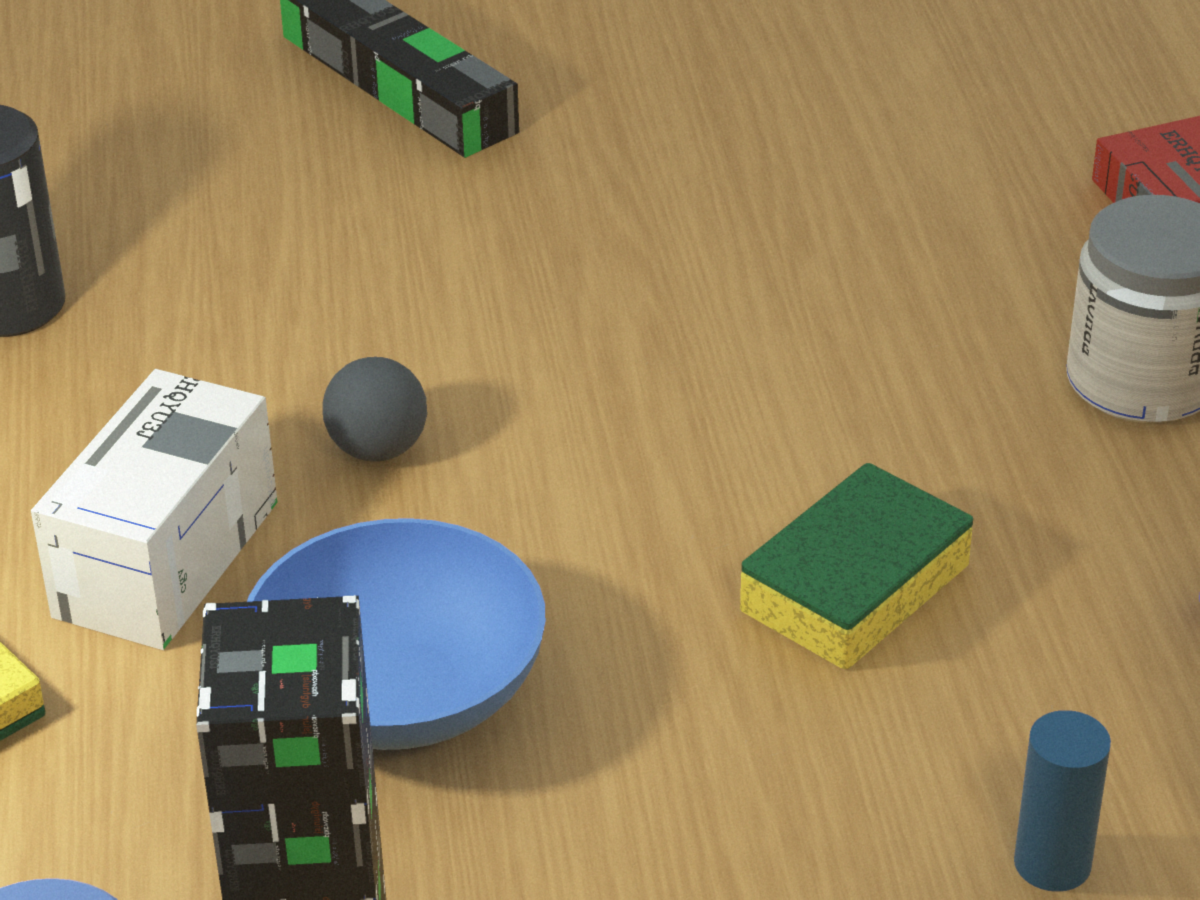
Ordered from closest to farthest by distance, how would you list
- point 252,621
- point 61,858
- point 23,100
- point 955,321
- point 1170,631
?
point 252,621 → point 61,858 → point 1170,631 → point 955,321 → point 23,100

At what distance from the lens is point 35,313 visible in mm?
1556

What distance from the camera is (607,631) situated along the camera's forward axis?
136.4 cm

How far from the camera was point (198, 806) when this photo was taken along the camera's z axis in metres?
1.27

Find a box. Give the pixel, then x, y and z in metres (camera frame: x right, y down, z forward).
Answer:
[156,508], at (-0.218, 0.029, 1.329)

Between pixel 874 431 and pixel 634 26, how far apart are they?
17.97 inches

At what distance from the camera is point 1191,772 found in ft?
4.21

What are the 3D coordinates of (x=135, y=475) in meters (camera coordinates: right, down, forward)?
(-0.232, 0.013, 1.349)

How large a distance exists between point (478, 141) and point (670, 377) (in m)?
0.26

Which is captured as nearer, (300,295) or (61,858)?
(61,858)

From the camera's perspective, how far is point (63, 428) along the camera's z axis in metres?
1.50

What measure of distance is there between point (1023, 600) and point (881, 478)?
3.80 inches

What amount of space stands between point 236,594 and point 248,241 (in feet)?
1.04

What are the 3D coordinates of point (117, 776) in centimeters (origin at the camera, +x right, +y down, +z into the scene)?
(-23.1, 15.6, 129.0)

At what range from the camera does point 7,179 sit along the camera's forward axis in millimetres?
1496

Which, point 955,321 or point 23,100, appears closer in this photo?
point 955,321

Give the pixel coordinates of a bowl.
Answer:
[424,620]

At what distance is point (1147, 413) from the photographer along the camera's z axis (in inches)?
58.18

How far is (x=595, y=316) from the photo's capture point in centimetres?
157.2
